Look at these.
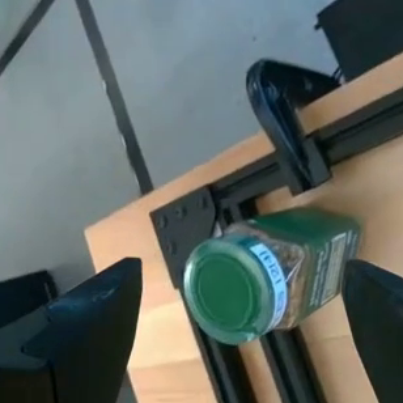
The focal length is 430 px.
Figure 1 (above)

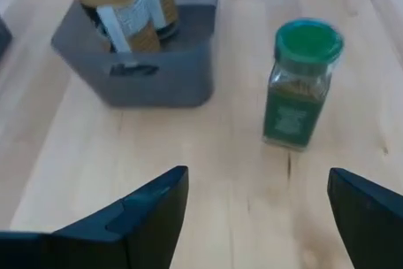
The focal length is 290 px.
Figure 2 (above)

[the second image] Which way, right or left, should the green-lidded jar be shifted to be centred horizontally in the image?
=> Left
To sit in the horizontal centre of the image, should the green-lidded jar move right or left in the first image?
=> Left
